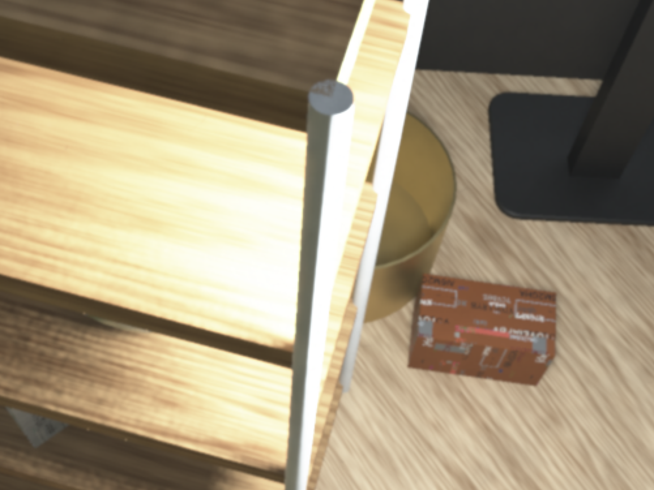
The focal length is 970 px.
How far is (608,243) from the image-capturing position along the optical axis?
3.352 feet

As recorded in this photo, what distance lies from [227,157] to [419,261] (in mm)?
474

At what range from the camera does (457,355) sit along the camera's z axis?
35.26 inches

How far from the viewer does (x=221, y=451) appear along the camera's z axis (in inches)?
20.92

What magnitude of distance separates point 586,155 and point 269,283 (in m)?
0.691

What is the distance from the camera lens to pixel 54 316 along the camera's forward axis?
568 millimetres

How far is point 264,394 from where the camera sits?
550 millimetres

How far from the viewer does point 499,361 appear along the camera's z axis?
0.896m

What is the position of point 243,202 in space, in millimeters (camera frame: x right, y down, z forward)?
(-37, -19, 424)

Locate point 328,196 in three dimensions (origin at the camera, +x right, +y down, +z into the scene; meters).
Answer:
(0.000, -0.014, 0.278)

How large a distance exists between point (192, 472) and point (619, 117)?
55.5cm

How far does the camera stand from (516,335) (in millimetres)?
878

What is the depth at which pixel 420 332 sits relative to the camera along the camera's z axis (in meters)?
0.874

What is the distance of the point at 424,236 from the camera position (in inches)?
39.69

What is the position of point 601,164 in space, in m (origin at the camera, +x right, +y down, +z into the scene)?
(0.292, -0.085, 1.032)
